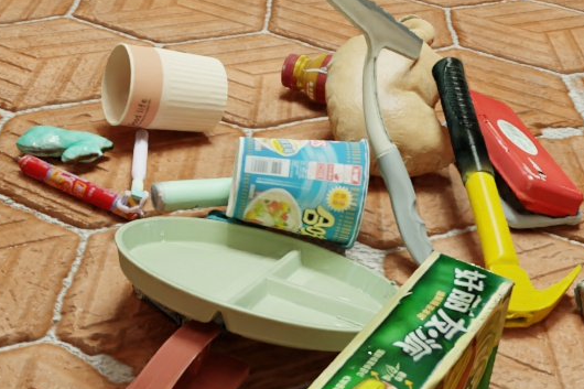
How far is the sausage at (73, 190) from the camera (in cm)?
92.6
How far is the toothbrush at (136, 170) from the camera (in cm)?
94.9
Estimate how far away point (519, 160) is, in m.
0.982
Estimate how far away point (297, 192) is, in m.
0.820
